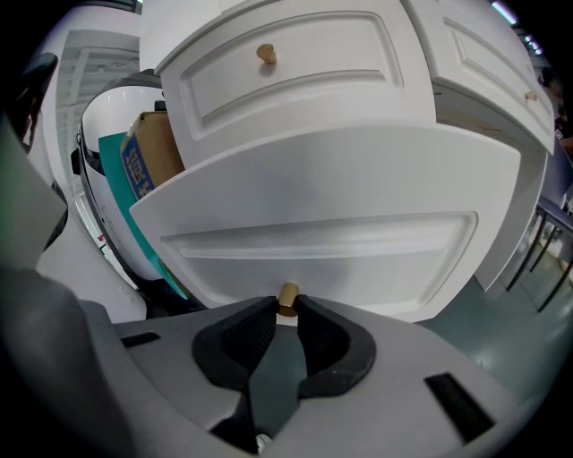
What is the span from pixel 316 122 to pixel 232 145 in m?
0.11

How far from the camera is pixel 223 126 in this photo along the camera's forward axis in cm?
14.5

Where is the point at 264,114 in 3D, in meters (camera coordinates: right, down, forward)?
(-0.027, -0.136, 0.130)

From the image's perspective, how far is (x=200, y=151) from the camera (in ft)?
0.56

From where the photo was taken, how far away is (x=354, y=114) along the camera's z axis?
11.1 cm

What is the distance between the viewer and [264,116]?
131 mm

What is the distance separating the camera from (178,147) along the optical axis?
170 millimetres

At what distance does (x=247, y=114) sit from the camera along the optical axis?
0.13 meters

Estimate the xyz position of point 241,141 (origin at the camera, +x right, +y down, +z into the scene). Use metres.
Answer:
(-0.060, -0.115, 0.153)

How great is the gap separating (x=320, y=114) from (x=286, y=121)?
0.04 meters

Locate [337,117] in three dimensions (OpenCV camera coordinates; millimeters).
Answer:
(55, -123, 118)

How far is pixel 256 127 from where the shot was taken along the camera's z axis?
140 mm

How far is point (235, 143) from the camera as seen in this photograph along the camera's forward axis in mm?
155

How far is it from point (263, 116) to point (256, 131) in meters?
0.02

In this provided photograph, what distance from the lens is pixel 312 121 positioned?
126mm
